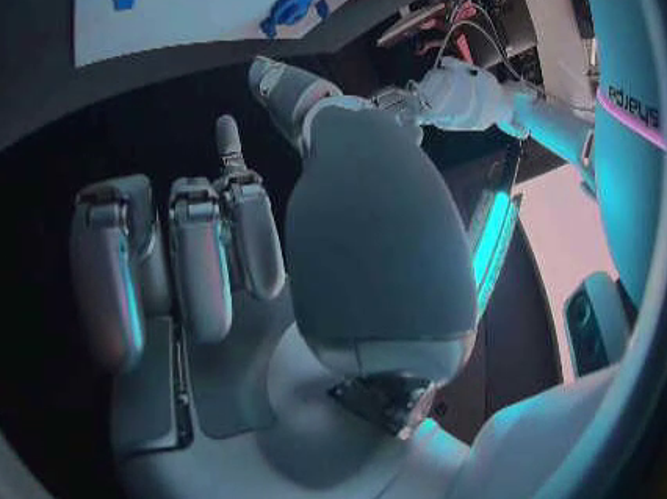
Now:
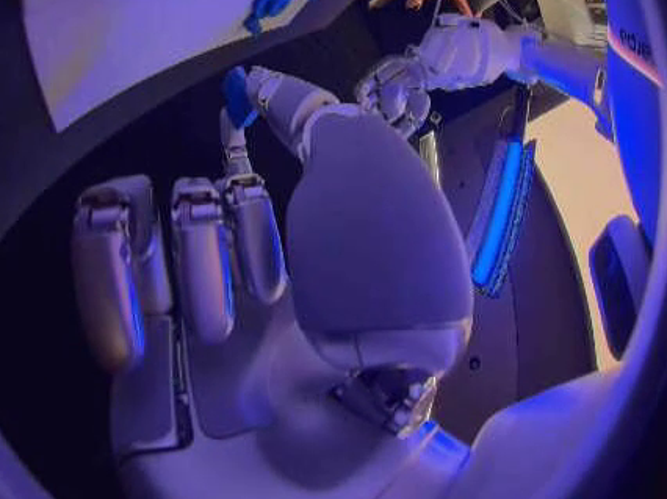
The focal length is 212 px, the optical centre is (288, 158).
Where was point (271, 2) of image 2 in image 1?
[288, 11]
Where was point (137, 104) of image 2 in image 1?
[150, 69]
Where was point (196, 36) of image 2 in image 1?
[218, 22]
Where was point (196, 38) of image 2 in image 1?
[217, 24]
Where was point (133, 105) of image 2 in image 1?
[147, 70]
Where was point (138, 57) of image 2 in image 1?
[165, 22]
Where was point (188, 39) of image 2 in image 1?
[210, 23]
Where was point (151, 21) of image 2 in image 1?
out of view
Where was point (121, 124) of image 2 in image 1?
[132, 84]
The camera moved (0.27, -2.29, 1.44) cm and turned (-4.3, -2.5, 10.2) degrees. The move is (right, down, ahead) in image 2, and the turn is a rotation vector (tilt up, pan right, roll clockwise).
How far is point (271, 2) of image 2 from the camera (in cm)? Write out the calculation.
Same point in image 1: (288, 11)
Lens distortion: too large to triangulate
Depth ≈ 22.8 cm
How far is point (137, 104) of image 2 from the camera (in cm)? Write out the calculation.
Same point in image 1: (150, 69)
Lens distortion: too large to triangulate
Depth ≈ 21.0 cm
